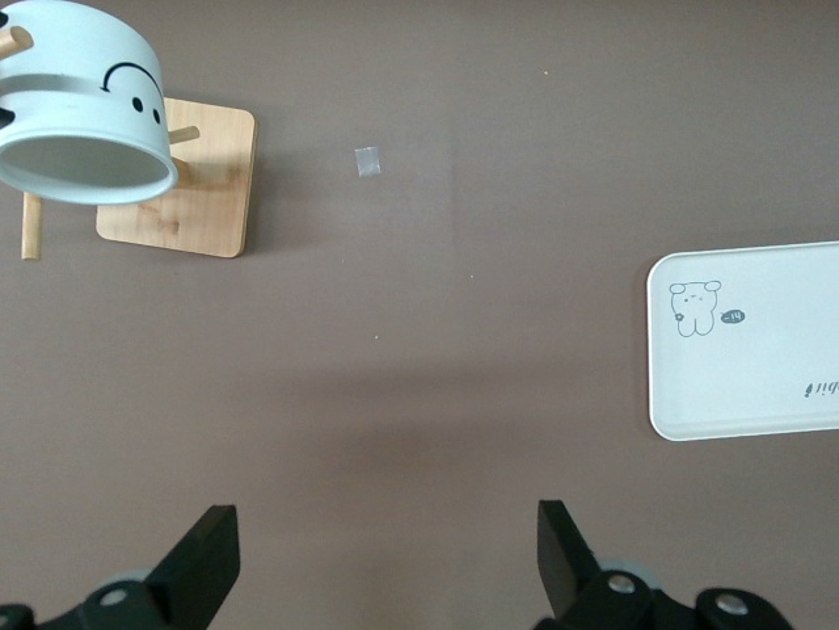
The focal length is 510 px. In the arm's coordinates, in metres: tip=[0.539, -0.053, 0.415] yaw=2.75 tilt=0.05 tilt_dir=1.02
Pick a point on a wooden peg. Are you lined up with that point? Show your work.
Wooden peg: at (30, 246)
Where the gripper would land: (417, 323)
Offset right in the picture: about -0.247 m
Offset up in the picture: about 0.092 m
Picture right, in the arm's axes = (cos(yaw), sin(yaw)) = (cos(2.75), sin(2.75)) = (-0.924, 0.382)
Picture up, in the arm's axes = (-sin(yaw), cos(yaw)) = (-0.382, -0.924)
Move = offset right * picture right + offset up * picture up = -0.247 * (-0.924, 0.382) + 0.092 * (-0.382, -0.924) = (0.193, -0.179) m
Target = tip + move = (0.539, -0.053) + (0.193, -0.179) = (0.732, -0.232) m
Distance to move = sqrt(0.193^2 + (-0.179)^2) = 0.263 m
Lined up (within 0.02 m)? 0.263 >= 0.02, so no
